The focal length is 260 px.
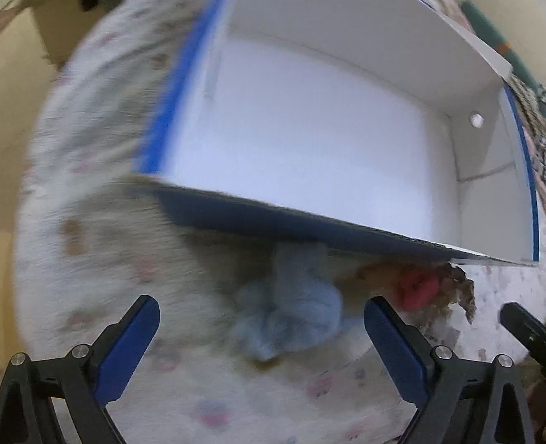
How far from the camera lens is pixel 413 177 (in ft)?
0.849

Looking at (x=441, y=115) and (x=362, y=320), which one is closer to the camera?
(x=362, y=320)

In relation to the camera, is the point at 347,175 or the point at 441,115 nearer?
the point at 347,175

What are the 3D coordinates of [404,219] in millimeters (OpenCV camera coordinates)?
(140, -3, 247)

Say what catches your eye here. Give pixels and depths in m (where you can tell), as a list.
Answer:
- red soft toy [414,288]: 0.216 m
- patterned white blanket [98,231]: 0.159 m
- light blue soft toy [289,323]

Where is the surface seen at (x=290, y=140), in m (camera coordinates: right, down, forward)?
(0.015, -0.072, 0.219)

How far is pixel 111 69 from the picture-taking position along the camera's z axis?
18.8cm

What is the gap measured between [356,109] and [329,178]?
0.302 ft

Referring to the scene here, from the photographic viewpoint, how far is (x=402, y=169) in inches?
10.01

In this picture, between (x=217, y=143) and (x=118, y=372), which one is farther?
(x=217, y=143)

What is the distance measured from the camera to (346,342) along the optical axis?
0.202 metres

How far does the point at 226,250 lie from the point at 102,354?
0.131 m

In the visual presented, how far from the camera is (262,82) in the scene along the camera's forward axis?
219mm

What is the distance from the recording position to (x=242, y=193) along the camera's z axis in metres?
0.201

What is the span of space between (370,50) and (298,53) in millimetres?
88

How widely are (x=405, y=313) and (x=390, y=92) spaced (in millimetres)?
258

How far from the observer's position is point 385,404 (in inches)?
7.67

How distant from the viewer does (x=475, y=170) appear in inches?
10.35
